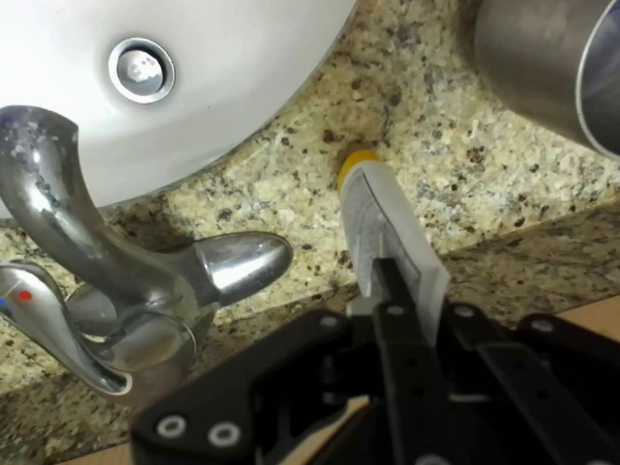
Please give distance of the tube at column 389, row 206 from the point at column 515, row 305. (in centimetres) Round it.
It comes to 14 centimetres.
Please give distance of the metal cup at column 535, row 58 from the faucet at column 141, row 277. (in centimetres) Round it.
It comes to 21 centimetres.
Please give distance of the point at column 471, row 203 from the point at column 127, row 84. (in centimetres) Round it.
It comes to 28 centimetres.
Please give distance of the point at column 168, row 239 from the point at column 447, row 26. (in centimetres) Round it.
It comes to 21 centimetres.
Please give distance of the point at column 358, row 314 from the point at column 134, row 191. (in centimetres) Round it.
It comes to 22 centimetres.
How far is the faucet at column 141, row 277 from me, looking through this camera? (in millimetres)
Close to 257 millimetres.
